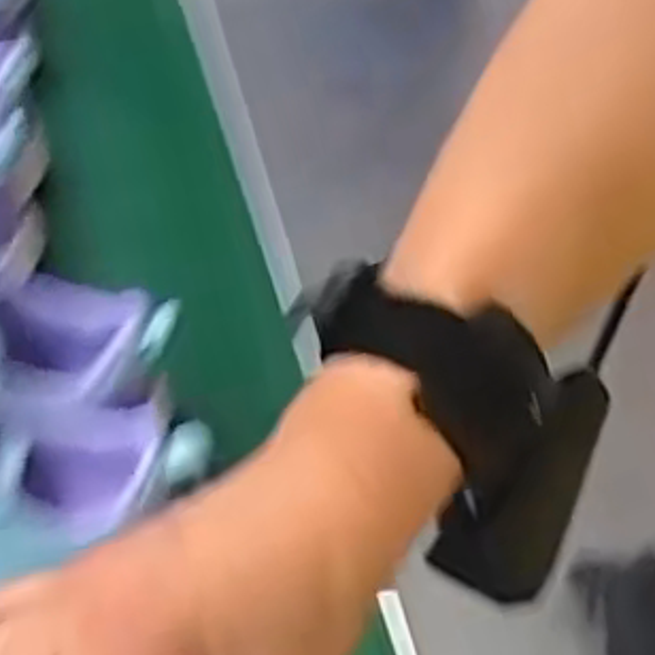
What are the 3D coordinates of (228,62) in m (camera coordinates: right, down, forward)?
(-0.078, -0.205, 0.983)

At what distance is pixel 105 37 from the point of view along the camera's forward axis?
88.4 centimetres

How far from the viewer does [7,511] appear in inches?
17.64

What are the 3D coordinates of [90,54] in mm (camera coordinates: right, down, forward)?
(-165, -186, 864)

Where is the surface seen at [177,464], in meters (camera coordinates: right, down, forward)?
(-0.058, 0.053, 0.462)

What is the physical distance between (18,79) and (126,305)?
178 millimetres

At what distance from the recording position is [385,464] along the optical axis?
29.5cm

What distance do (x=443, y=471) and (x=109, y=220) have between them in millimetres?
461

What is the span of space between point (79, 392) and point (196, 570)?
0.241 metres

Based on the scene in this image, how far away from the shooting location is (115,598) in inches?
10.67

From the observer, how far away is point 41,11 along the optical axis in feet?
2.760

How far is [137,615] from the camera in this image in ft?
0.874

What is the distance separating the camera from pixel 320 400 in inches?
12.31

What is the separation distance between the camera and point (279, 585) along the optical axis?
0.910 ft

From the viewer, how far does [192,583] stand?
0.271 meters
